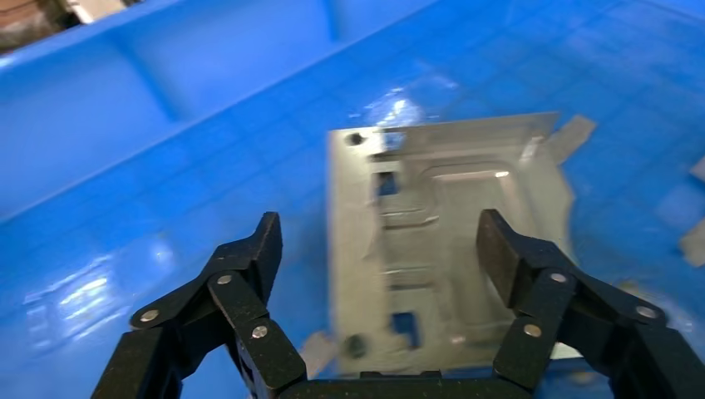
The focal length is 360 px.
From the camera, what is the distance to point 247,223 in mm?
252

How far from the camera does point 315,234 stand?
0.240 metres

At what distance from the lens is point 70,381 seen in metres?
0.203
